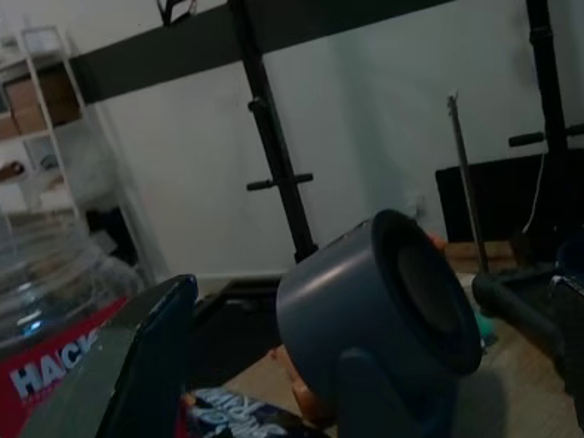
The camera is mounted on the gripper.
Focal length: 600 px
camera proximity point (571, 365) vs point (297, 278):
Point (571, 365).
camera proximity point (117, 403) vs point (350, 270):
Point (117, 403).
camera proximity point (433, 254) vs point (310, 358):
Point (310, 358).
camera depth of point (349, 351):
401 mm.
